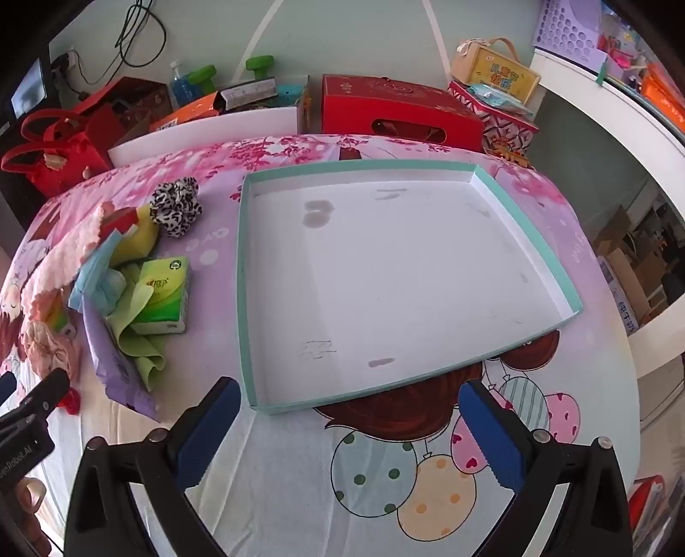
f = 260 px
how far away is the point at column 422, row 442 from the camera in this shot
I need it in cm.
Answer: 15 centimetres
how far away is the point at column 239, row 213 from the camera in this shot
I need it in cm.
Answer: 21 centimetres
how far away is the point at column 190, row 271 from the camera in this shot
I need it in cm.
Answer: 20 centimetres
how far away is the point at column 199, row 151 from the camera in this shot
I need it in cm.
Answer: 32 centimetres
